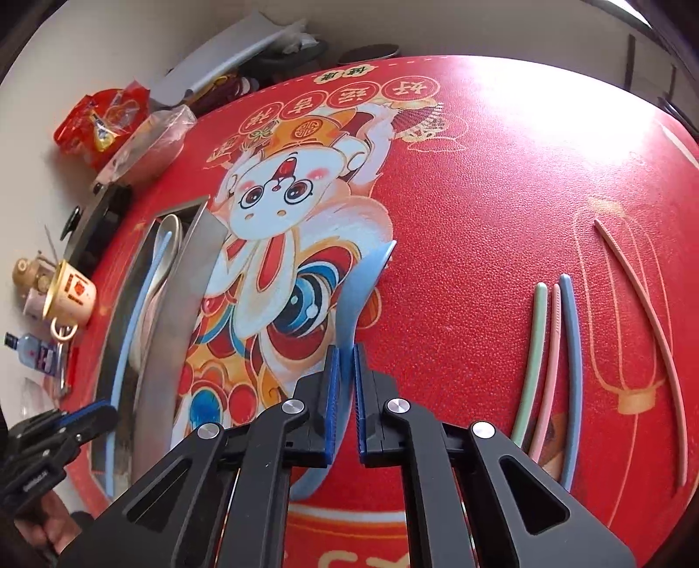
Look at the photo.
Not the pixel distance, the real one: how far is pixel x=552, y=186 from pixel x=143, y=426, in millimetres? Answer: 342 mm
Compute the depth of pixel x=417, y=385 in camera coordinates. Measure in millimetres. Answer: 128 mm
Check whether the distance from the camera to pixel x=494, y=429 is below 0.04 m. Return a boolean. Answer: False
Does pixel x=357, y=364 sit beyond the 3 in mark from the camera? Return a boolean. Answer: True
